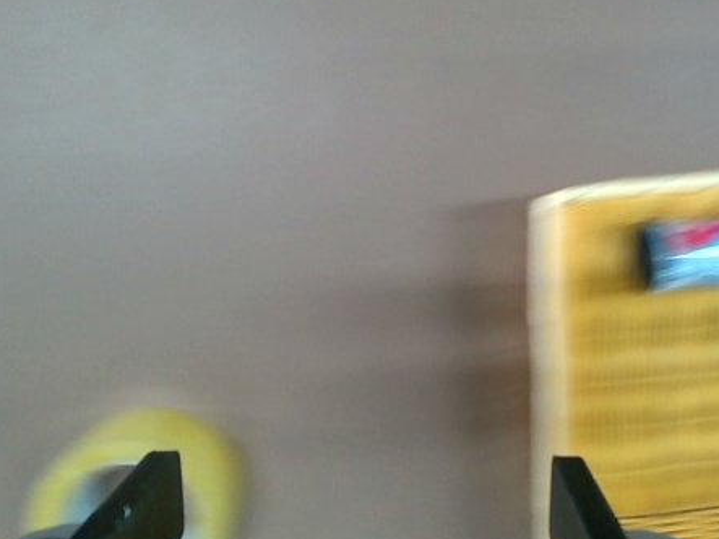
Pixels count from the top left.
Depth estimate for the spot at pixel 135,106, please. Reply in plain English. The spot at pixel 135,106 sits about 41.0 cm away.
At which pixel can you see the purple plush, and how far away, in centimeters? I can't answer that: there isn't a purple plush in the photo.
What is the depth value of the tape? Reply in plain English. It's about 43.6 cm away.
